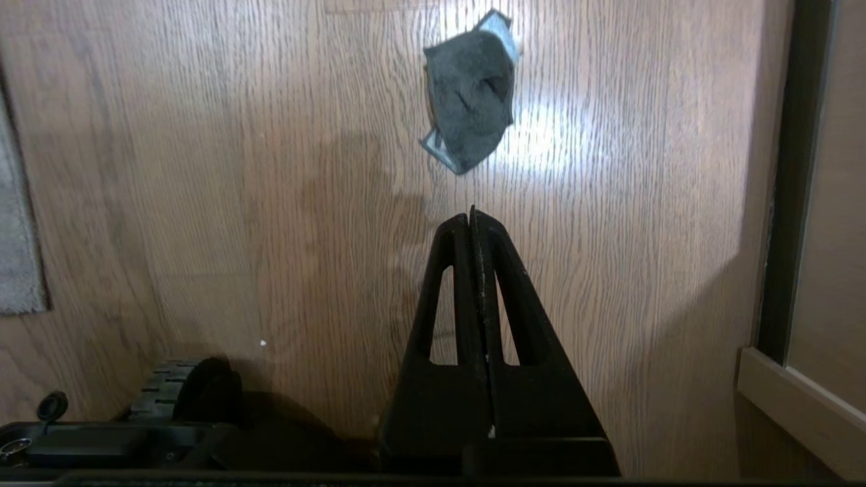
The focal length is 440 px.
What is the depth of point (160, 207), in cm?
54.1
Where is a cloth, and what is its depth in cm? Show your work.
Pixel: (470, 101)
Endpoints: (468, 172), (472, 27)
Span in the image = √((472 - 468)² + (172 - 27)²) = 145 px
Physical span ≈ 15.1 cm
Distance = focal length × physical span / span in the image = 440 × 15.1 / 145 = 45.8 cm
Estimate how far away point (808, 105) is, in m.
0.450
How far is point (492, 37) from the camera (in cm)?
44.5
